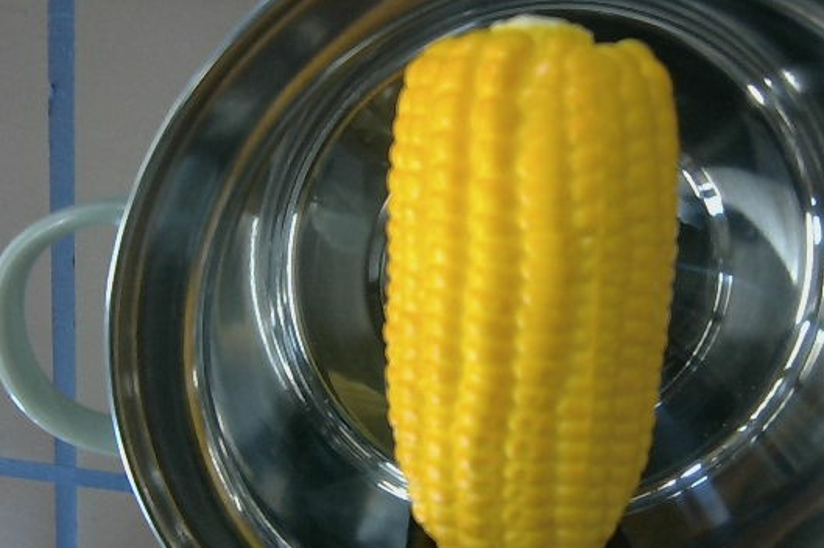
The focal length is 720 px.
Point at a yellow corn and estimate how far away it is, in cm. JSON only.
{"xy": [530, 327], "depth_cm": 11.2}
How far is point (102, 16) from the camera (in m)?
0.280
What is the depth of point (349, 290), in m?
0.262
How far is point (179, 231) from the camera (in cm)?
17.7
